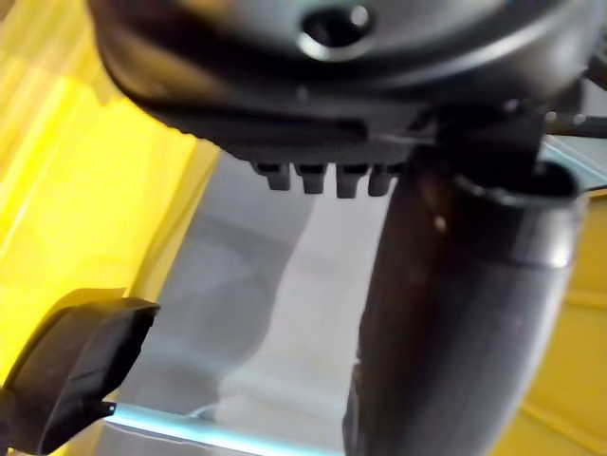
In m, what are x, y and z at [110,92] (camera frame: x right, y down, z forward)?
(-0.149, -0.112, 0.206)

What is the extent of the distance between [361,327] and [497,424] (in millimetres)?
34

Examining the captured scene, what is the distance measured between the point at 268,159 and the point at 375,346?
0.177 ft

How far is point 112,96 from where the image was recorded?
0.210 m

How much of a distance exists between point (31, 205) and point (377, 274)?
209 millimetres

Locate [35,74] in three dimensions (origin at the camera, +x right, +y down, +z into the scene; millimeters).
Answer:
(-161, -99, 158)

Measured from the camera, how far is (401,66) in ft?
0.137

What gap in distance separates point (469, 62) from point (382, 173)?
2.16 inches

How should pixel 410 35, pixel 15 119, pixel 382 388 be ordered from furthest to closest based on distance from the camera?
pixel 15 119 → pixel 382 388 → pixel 410 35

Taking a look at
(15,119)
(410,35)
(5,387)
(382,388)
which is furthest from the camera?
(5,387)

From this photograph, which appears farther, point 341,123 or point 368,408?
point 368,408

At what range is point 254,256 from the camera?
2.241 feet

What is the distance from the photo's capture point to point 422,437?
6.2cm

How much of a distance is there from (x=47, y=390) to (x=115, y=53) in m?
0.262

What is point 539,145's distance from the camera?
0.162 feet

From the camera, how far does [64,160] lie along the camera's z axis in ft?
0.597

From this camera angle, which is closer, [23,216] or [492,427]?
[492,427]

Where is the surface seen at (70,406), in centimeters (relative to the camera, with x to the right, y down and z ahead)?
(-19.6, 12.7, 22.6)

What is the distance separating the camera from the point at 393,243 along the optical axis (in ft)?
0.202

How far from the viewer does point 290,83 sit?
44mm

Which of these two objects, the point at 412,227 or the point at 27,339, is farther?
the point at 27,339

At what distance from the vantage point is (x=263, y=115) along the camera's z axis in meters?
0.049
